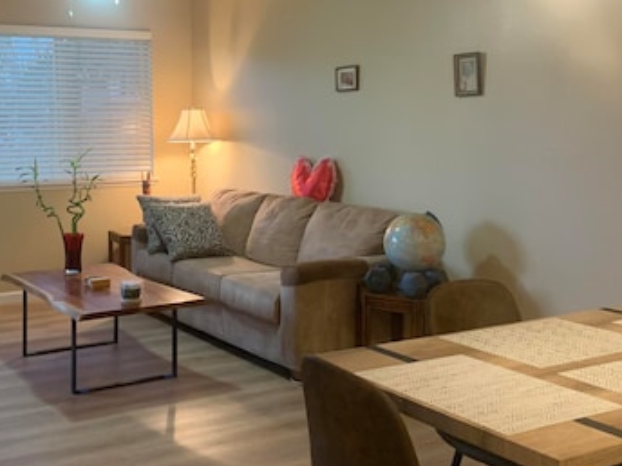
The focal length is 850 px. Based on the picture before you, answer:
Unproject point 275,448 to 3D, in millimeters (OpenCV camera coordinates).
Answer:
(-154, 916, 3661)

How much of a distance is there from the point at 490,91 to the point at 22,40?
11.5 ft

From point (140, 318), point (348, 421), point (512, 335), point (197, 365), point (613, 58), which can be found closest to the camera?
point (348, 421)

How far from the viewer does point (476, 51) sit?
453 centimetres

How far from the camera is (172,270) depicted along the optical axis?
5.49m

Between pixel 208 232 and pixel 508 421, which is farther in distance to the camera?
pixel 208 232

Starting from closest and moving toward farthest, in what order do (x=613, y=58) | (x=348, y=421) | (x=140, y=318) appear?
(x=348, y=421) → (x=613, y=58) → (x=140, y=318)

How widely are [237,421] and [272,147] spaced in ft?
8.57

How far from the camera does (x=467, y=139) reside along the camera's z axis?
4621 mm

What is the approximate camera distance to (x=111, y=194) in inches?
260

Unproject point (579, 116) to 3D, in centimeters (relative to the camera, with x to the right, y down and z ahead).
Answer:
(122, -54, 406)

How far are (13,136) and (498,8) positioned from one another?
11.9 ft

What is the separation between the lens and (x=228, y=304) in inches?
194

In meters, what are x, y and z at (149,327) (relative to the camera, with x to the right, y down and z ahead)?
(-1.09, 0.64, 5.66)

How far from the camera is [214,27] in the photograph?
21.6 ft

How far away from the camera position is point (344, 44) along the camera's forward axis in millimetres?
5375

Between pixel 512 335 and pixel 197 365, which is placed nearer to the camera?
pixel 512 335

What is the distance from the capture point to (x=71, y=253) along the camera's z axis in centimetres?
487

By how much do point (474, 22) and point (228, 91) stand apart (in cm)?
245

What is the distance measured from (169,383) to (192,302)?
1.54 ft

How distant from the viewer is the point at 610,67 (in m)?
3.91

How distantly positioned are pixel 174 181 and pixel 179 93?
729 mm

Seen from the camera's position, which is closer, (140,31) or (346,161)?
(346,161)
